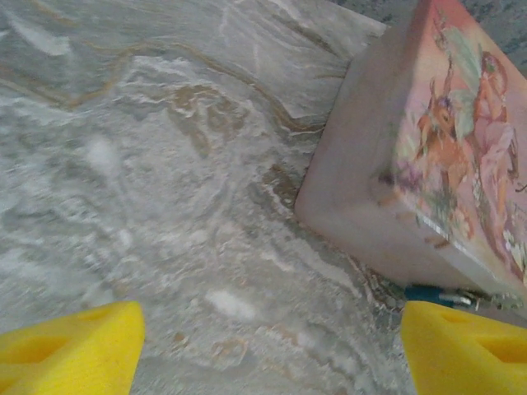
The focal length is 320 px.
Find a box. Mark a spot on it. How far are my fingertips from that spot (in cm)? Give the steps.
Where the fingertips would meet: at (272, 319), depth ≈ 9.3 cm
Box: at (414, 185), depth ≈ 15.8 cm
Forward = object depth - fingertip depth = 15.8 - 9.3 = 6.5 cm
Right of the fingertips ≈ 7.1 cm
Down from the fingertips ≈ -4.1 cm
Straight-line distance = √(forward² + right² + down²) = √(6.5² + 7.1² + (-4.1)²) = 10.5 cm
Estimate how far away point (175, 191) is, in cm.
18.8
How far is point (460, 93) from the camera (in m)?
0.196
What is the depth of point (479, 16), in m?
0.342
